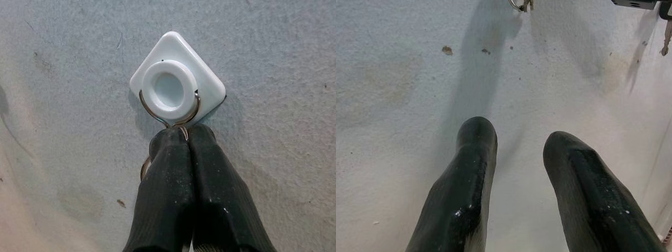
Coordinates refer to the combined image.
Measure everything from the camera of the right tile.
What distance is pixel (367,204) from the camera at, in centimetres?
The camera is 21.7 centimetres from pixel (367,204).
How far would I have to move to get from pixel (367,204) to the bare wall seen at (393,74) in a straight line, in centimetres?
They're about 12.8 centimetres apart.
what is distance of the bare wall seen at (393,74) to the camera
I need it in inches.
The camera is 7.1 inches from the bare wall seen at (393,74).
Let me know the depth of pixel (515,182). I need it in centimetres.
31.1 centimetres.
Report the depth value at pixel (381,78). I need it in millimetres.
Pixel (381,78) sits about 177 millimetres away.
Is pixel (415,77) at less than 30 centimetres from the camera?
Yes.
